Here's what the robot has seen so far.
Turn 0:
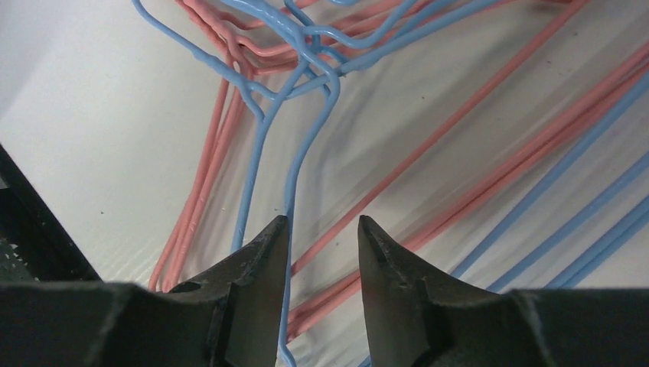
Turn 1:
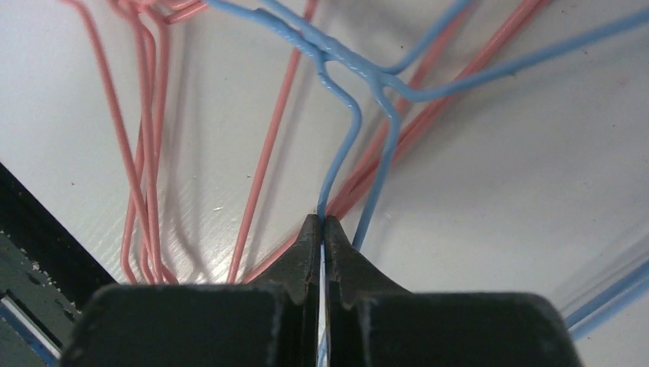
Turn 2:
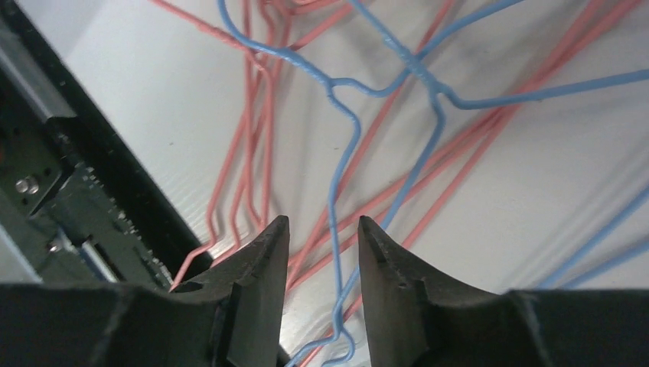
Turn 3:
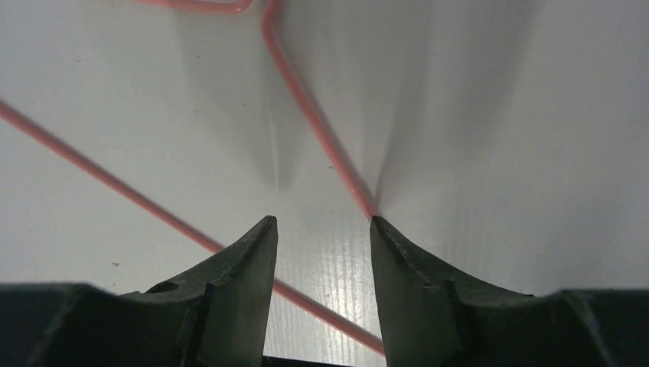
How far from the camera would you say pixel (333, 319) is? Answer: 0.191 m
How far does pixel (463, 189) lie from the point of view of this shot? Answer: 0.142 m
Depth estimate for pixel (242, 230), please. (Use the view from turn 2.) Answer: 0.226 m
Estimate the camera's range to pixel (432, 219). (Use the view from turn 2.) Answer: 0.189 m
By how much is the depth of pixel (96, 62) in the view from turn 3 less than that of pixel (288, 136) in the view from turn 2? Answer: 0.061 m
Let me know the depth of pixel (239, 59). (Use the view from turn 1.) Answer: 0.152 m
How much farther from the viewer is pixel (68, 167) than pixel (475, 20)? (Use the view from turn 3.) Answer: 0.059 m
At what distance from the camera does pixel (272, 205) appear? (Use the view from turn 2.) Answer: 0.216 m
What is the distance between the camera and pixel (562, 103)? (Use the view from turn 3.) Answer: 0.120 m
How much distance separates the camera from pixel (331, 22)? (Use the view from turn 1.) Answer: 0.138 m
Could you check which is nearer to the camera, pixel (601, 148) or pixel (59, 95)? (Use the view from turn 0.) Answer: Pixel (601, 148)
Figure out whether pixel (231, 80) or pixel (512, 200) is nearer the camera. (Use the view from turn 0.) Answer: Pixel (512, 200)
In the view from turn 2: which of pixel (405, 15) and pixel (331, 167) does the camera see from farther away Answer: Pixel (331, 167)
